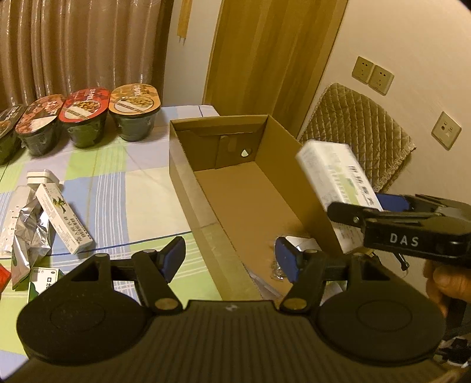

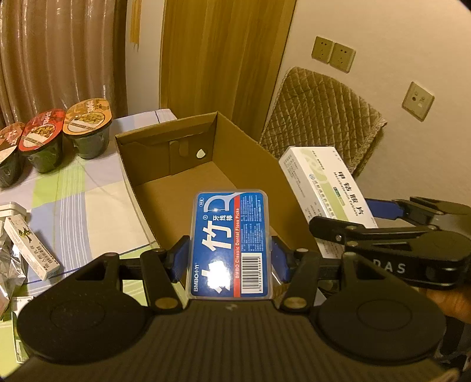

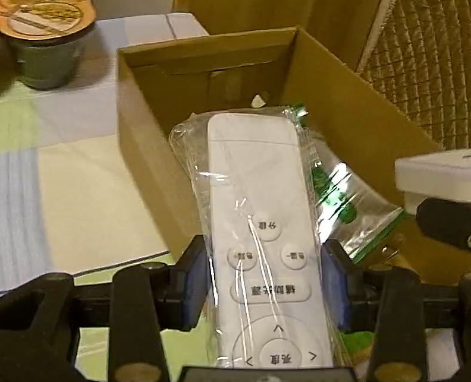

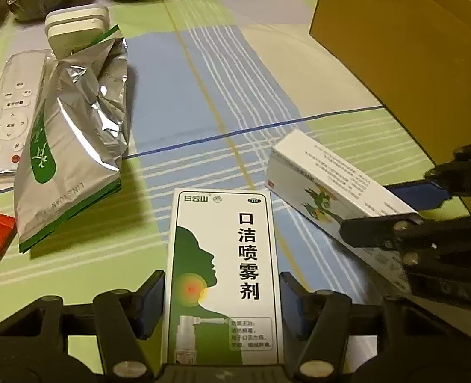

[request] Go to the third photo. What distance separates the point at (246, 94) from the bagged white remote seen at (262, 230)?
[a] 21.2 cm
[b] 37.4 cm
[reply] b
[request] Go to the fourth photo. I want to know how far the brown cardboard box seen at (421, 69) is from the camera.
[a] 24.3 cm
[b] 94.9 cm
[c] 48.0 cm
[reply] a
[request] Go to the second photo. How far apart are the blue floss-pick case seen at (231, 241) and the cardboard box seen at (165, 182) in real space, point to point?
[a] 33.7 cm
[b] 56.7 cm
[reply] a
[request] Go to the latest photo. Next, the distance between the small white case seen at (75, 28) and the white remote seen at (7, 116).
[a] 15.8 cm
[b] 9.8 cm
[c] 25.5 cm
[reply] b
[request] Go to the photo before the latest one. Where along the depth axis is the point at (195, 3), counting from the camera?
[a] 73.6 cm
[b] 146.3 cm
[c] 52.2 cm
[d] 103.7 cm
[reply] a
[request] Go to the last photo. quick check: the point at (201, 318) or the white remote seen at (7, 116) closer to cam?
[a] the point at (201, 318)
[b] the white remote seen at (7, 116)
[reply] a
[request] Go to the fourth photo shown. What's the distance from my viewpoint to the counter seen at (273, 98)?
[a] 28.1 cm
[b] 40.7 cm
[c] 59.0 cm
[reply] a
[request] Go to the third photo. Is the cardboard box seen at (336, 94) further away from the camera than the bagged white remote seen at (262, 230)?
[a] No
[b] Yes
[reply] b
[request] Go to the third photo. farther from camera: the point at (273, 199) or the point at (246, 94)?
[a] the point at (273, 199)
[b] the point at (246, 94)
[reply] b
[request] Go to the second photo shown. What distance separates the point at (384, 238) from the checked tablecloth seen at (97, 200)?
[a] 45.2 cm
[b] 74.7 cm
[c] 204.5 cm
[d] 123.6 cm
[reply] a
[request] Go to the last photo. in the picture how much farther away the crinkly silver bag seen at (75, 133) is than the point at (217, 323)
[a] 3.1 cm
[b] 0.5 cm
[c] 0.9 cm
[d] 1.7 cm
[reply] a
